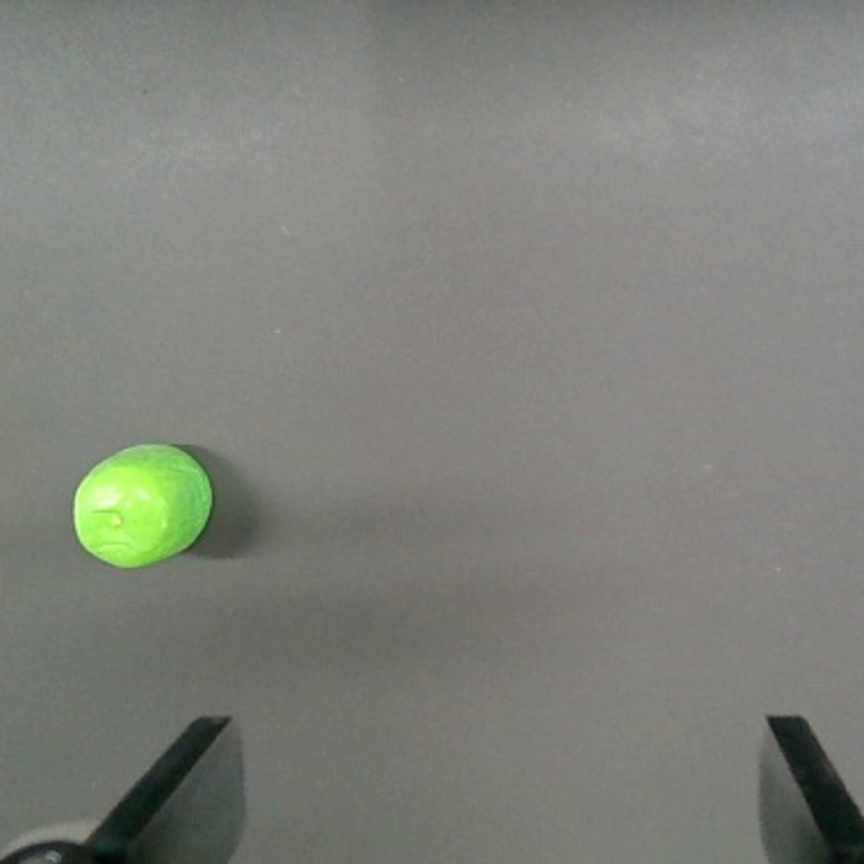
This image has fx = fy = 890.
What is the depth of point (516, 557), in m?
0.597
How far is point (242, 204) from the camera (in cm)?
55.4
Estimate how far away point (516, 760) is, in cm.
62.8
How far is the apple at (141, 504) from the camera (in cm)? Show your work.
Real span ≈ 7.0 cm
Edges: (117, 455), (168, 557)
Span in pixels = √((168 − 117)² + (557 − 455)²) = 114 px
Depth = focal length × real span / span in pixels = 890 × 7.0 / 114 = 54.6 cm
